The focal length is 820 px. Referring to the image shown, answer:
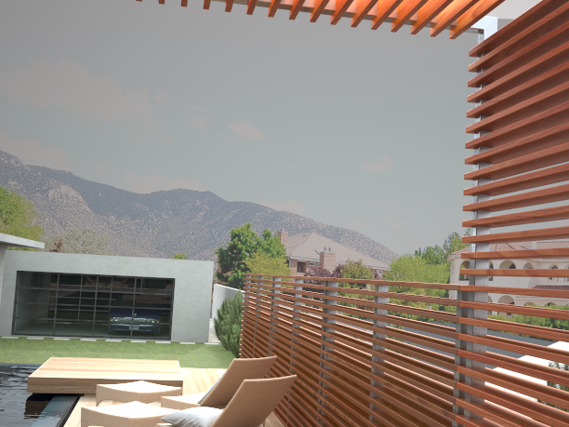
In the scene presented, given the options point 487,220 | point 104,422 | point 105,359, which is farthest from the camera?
point 105,359

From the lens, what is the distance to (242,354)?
1487cm

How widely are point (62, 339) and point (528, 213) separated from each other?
25358 millimetres

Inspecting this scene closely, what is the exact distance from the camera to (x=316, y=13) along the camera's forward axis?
4.17 m

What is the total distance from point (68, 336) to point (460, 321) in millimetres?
25308

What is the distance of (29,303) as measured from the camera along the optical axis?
91.6ft

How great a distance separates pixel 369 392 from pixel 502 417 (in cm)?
261

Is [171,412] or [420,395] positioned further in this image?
[171,412]

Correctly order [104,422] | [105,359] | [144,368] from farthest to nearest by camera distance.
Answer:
[105,359] > [144,368] > [104,422]

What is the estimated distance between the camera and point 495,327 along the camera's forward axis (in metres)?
3.87

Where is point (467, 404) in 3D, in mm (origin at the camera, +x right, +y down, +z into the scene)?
(932, 971, 4150)

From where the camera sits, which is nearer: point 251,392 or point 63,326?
point 251,392

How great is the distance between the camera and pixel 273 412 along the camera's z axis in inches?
413

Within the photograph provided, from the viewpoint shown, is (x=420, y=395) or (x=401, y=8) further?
(x=420, y=395)

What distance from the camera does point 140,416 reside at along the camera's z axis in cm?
829

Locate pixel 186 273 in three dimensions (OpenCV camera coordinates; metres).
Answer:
(-3.35, 2.04, 28.64)

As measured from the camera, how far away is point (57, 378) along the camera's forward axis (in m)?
11.1

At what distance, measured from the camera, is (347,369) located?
7.01 m

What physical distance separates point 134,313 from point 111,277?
143 cm

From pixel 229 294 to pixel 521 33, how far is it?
30203 mm

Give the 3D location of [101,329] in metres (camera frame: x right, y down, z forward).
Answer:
(-6.11, 3.90, 28.24)

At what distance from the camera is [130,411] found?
8618 mm

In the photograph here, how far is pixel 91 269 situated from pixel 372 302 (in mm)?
23106
